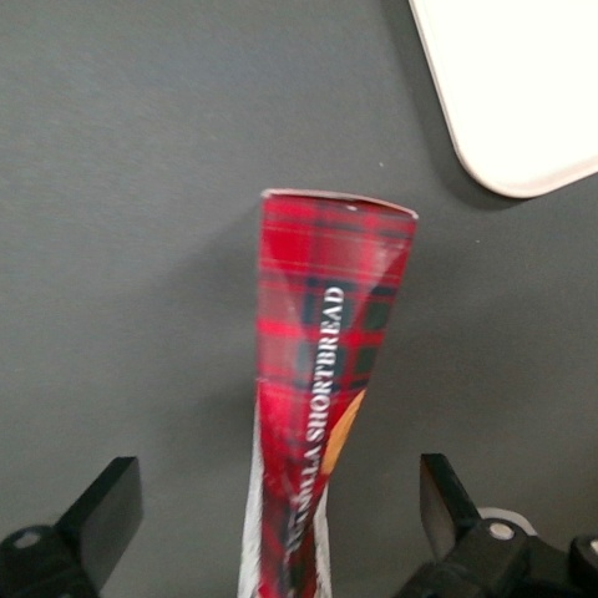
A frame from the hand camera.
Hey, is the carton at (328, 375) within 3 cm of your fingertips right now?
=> No
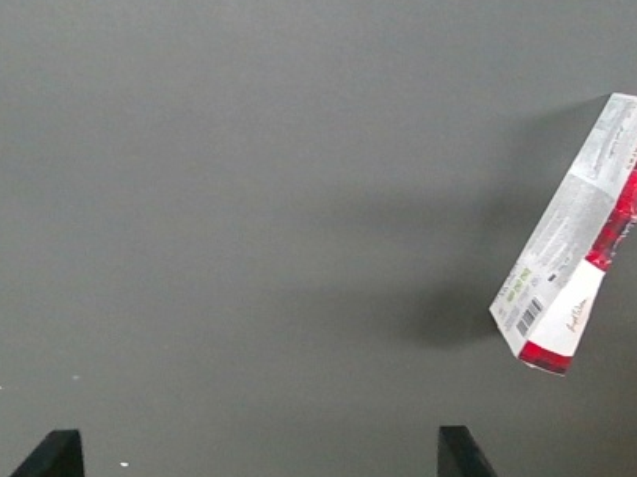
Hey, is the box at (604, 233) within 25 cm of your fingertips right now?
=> No
